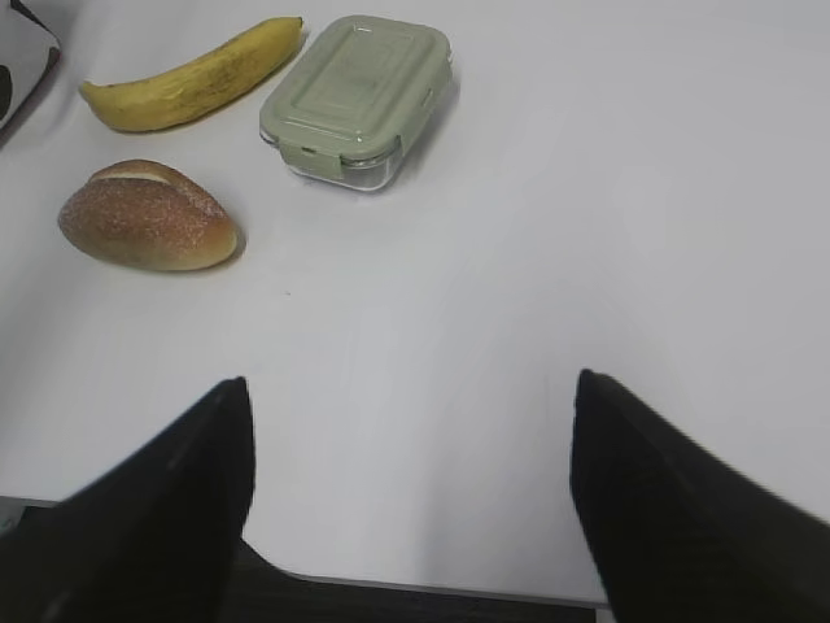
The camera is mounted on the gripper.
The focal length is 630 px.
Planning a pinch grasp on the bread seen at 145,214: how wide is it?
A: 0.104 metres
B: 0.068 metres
B

